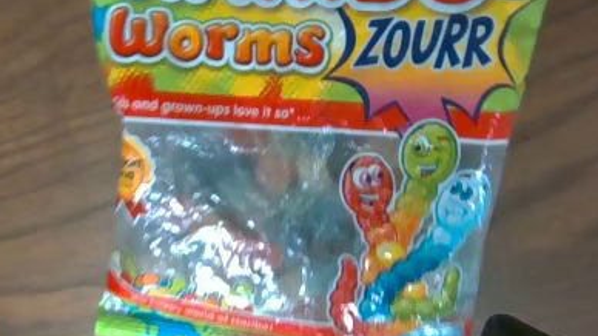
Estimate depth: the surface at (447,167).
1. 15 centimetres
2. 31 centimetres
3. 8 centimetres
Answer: 1. 15 centimetres
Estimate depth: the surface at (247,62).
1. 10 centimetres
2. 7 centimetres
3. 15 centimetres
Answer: 3. 15 centimetres
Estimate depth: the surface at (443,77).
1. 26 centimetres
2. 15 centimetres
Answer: 2. 15 centimetres
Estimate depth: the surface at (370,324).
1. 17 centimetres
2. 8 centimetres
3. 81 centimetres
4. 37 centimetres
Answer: 1. 17 centimetres
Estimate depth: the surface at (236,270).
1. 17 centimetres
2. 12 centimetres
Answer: 1. 17 centimetres
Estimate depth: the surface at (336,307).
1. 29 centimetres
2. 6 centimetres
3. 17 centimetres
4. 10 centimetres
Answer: 3. 17 centimetres
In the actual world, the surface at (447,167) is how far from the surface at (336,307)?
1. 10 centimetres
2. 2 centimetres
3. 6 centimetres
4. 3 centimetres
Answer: 3. 6 centimetres
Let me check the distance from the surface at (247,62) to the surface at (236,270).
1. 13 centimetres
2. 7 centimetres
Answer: 2. 7 centimetres
